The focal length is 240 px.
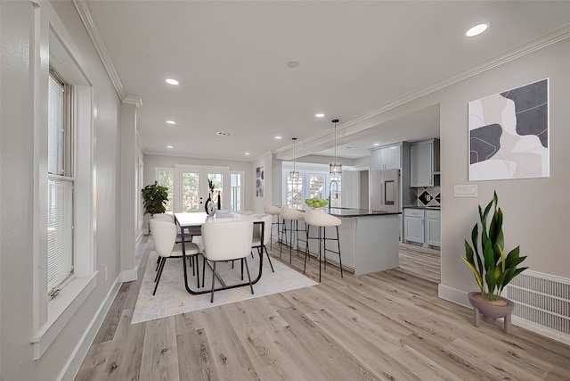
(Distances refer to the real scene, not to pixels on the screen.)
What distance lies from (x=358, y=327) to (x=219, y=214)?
9.28 feet

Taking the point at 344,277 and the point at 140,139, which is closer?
the point at 344,277

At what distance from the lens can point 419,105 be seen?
9.85 ft

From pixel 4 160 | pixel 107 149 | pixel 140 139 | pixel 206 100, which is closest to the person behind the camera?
pixel 4 160

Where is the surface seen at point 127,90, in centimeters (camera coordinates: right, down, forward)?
(-199, -126, 300)

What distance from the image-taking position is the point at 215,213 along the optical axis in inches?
159

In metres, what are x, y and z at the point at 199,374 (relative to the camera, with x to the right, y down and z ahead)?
(-0.56, 1.20, 1.55)

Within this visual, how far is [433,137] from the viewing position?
5316 mm

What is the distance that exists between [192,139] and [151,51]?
357cm

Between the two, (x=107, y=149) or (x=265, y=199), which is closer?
(x=107, y=149)

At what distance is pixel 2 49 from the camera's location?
2.79 ft

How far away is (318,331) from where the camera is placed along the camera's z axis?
80.4 inches

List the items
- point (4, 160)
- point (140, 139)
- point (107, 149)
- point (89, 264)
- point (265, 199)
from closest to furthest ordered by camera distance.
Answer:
point (4, 160)
point (89, 264)
point (107, 149)
point (140, 139)
point (265, 199)

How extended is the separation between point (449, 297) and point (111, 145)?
4.06 metres

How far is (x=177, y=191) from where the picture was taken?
771cm

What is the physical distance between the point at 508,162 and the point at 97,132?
147 inches

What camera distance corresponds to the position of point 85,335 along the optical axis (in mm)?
1753

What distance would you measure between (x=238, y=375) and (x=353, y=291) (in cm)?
178

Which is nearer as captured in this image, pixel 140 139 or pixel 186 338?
pixel 186 338

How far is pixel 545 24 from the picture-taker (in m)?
1.84

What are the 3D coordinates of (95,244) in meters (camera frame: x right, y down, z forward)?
(-1.56, 0.44, 1.95)

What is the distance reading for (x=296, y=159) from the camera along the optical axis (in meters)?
7.16

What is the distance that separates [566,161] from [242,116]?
3.76 metres
